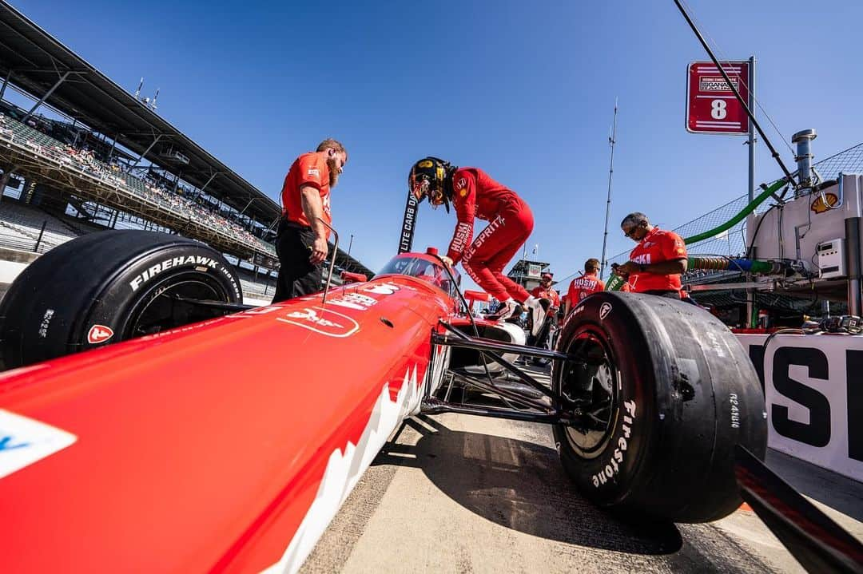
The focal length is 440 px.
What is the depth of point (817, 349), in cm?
194.1
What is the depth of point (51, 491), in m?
0.655
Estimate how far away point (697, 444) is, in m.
1.106
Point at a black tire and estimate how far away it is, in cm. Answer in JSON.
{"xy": [656, 408], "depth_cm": 111.6}
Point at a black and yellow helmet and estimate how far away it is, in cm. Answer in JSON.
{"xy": [431, 181], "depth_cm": 256.3}
